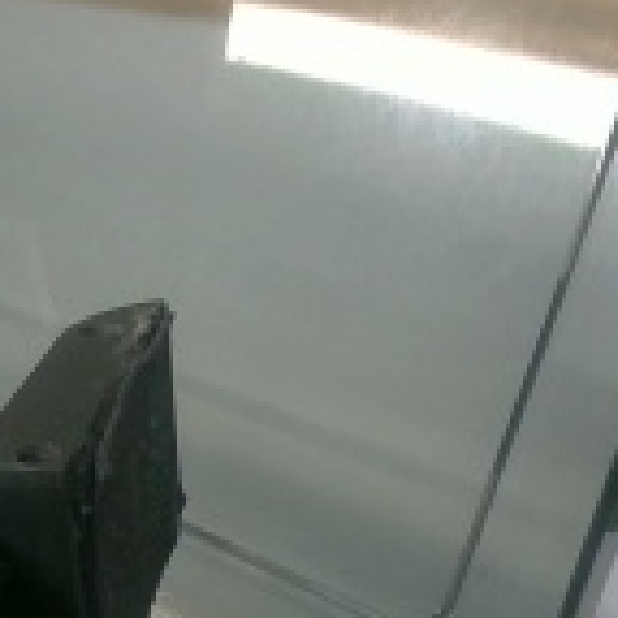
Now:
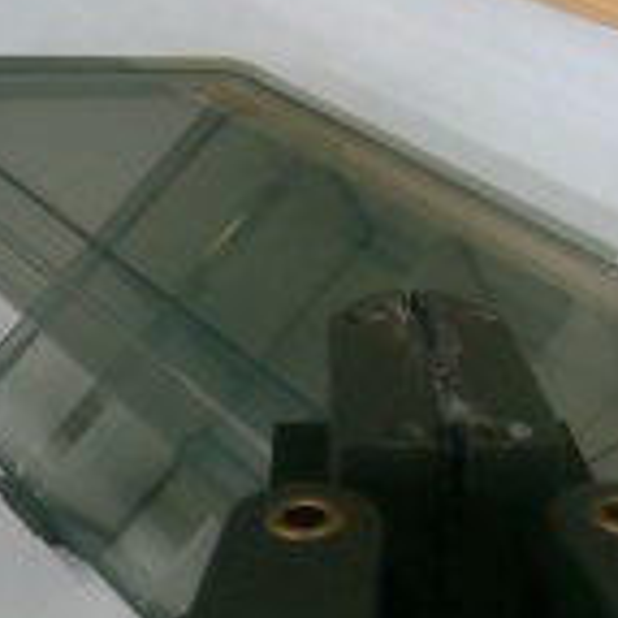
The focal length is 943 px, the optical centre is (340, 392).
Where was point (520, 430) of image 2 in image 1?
on the gripper
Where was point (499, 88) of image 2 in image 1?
out of view
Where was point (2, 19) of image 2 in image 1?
out of view
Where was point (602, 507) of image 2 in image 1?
on the gripper
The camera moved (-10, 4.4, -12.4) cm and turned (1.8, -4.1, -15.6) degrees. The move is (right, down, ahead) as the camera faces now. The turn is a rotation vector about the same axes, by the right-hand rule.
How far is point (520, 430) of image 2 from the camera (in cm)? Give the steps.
Match in image 1: it moves with the camera, so can't triangulate
Depth ≈ 8.0 cm
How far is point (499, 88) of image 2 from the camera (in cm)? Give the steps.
Match in image 1: out of view, so can't triangulate
Depth ≈ 31.5 cm
